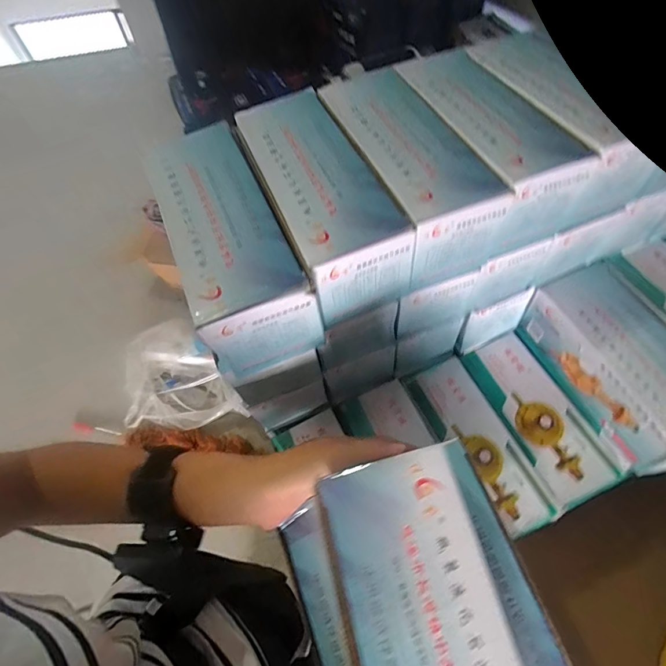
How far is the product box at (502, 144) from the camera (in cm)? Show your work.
Edges: (439, 52), (554, 232)
Physical size ≈ 18.9 cm
Apparent size = sqrt((554 - 439)^2 + (232 - 52)^2) = 214 px
Focal length ≈ 390 px
Distance = focal length * physical size / apparent size = 390 * 18.9 / 214 = 34.4 cm
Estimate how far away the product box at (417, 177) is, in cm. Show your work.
Edges: (379, 69), (475, 269)
Physical size ≈ 18.9 cm
Apparent size = sqrt((475 - 379)^2 + (269 - 69)^2) = 222 px
Distance = focal length * physical size / apparent size = 390 * 18.9 / 222 = 33.2 cm
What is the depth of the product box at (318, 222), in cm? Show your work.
Edges: (283, 97), (378, 304)
Physical size ≈ 18.7 cm
Apparent size = sqrt((378 - 283)^2 + (304 - 97)^2) = 228 px
Distance = focal length * physical size / apparent size = 390 * 18.7 / 228 = 32.0 cm
